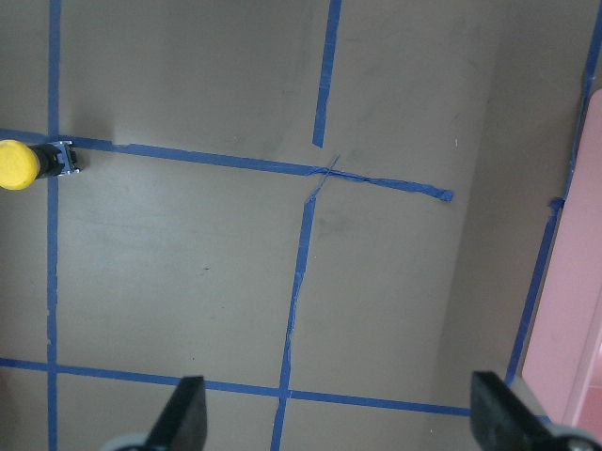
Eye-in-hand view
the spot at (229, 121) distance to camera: 0.398 meters
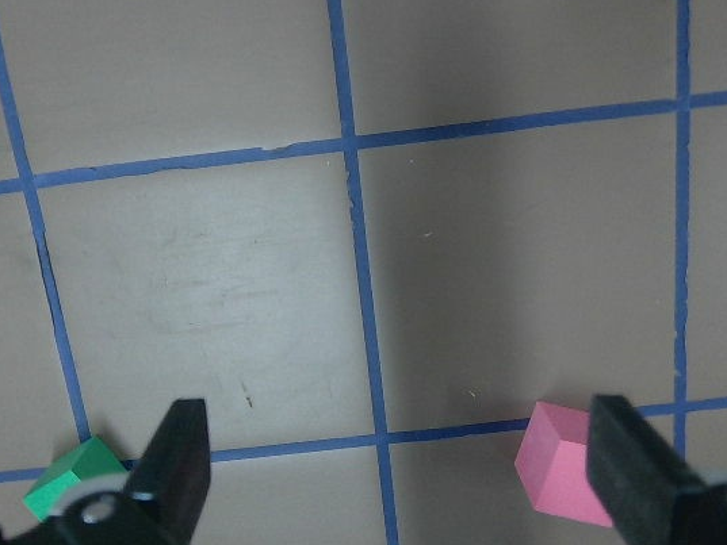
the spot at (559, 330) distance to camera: 0.490 meters
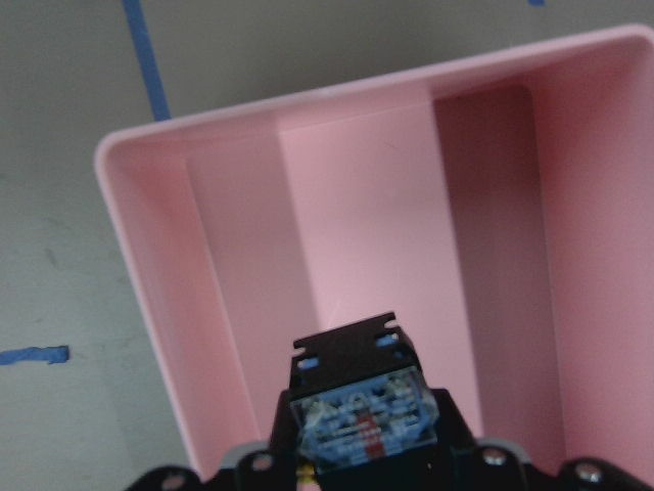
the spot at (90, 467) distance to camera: 0.336 meters
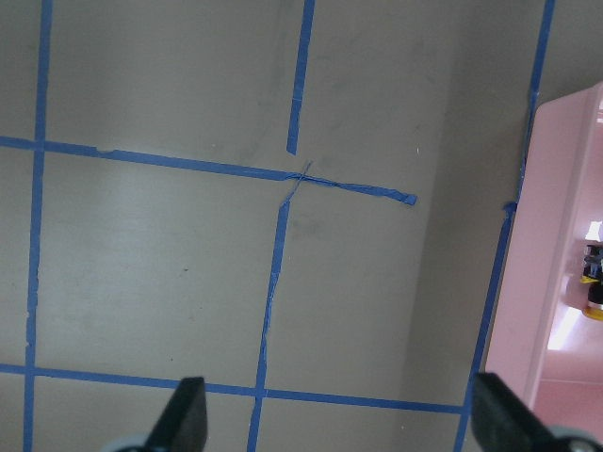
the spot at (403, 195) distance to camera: 0.449 meters
